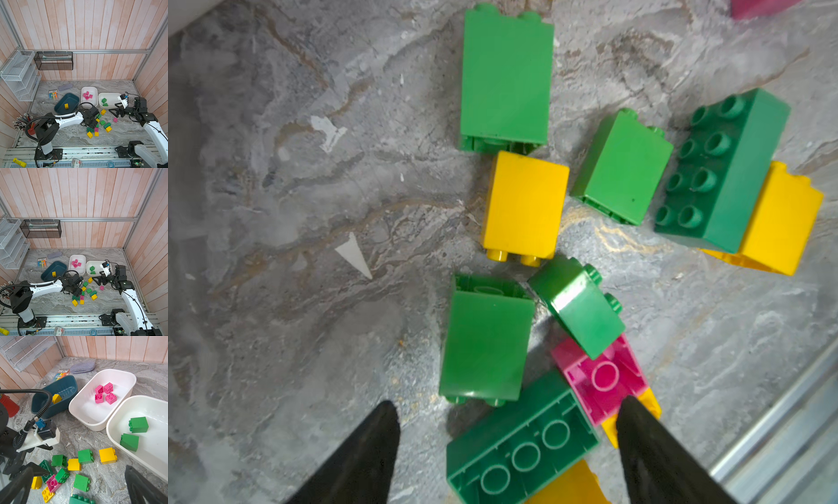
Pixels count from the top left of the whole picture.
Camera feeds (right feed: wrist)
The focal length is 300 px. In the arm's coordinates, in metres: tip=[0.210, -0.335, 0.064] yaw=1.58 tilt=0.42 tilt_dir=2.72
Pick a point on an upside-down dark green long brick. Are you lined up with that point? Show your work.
Upside-down dark green long brick: pixel (522, 450)
Going straight down, the gripper lands at: (492, 378)
Error right in the picture ≈ 0.016 m
Error up in the picture ≈ -0.040 m
Picture right, in the arm's axes = (cos(yaw), sin(yaw)) = (cos(1.58), sin(1.58)) = (-0.009, 1.000)
Picture up, in the arm's axes = (-sin(yaw), cos(yaw)) = (-1.000, -0.009)
Move = error right * picture right + error up * picture up = 0.016 * (-0.009, 1.000) + (-0.040) * (-1.000, -0.009) = (0.040, 0.016) m
New position = tip + move = (0.210, -0.335) + (0.040, 0.016) = (0.250, -0.319) m
Length of the move = sqrt(0.040^2 + 0.016^2) = 0.043 m
Lined up (within 0.02 m)? 0.043 >= 0.02, so no
